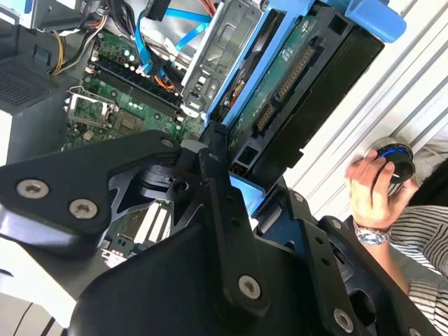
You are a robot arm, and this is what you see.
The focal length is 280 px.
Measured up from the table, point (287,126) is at 32.6 centimetres.
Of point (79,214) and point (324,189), point (79,214) is higher.
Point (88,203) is 38.1 centimetres above the table.
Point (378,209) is 7.3 centimetres above the table.
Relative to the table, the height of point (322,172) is 0.0 centimetres.
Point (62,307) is 40.0 centimetres above the table.
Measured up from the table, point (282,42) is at 29.7 centimetres.
